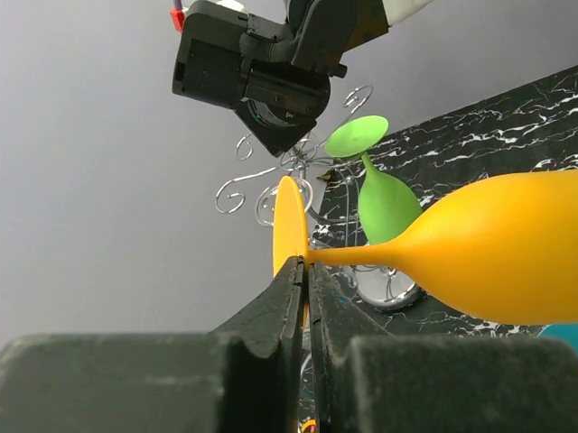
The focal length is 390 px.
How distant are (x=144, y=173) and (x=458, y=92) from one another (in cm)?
65.1

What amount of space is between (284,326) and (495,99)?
0.862 metres

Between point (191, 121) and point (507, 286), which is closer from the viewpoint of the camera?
point (507, 286)

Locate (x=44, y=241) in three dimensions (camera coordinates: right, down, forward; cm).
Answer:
(-34.8, 3.5, 57.3)

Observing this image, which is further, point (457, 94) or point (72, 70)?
point (457, 94)

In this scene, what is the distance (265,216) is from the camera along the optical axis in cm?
88.1

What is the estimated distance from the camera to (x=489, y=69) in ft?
2.458

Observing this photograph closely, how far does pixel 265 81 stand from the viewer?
1.050 ft

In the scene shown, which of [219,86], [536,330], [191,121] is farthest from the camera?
[191,121]

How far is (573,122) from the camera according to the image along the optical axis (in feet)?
2.064

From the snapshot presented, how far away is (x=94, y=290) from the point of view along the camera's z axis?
0.605 m

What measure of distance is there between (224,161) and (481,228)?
71.0 centimetres

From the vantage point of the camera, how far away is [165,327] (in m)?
0.669

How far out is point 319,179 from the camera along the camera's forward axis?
1.027 meters

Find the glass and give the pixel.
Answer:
[523, 248]

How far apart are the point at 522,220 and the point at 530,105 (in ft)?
2.265

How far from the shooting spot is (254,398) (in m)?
0.046

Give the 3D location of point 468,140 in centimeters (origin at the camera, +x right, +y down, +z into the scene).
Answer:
(36.5, -15.5, 77.2)
